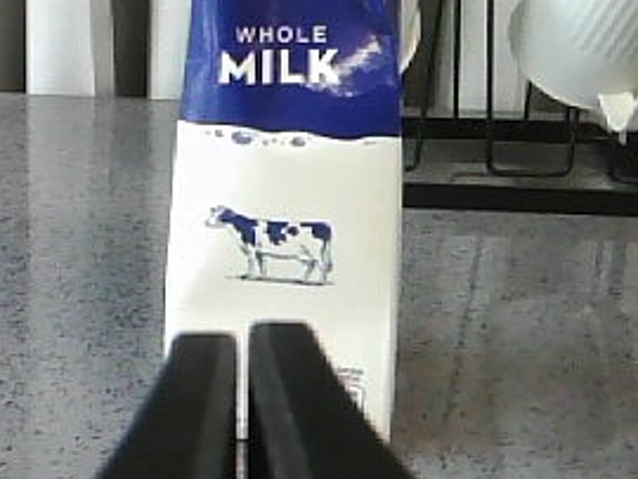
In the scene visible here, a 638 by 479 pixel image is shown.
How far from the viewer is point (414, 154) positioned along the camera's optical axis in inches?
25.70

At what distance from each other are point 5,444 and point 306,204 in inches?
4.98

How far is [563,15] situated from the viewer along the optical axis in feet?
1.823

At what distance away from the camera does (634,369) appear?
44.9 cm

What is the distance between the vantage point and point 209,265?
0.350 metres

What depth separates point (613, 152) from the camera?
0.667 meters

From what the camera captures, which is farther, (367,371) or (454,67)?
(454,67)

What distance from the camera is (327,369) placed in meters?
0.108

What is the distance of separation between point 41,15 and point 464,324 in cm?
39.9

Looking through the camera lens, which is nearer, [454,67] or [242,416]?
[242,416]

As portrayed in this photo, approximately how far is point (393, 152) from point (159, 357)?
0.461 ft

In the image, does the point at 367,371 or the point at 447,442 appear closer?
the point at 367,371

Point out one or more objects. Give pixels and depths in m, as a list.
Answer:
- milk (287, 133): 0.333 m

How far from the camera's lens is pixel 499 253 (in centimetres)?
54.6

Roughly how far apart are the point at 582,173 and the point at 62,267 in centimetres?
29.6

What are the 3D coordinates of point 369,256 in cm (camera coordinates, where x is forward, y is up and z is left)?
(35.0, -0.5, -1.5)

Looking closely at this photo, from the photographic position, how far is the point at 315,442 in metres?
0.093

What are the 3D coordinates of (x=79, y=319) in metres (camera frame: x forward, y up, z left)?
(0.456, -0.031, 0.094)
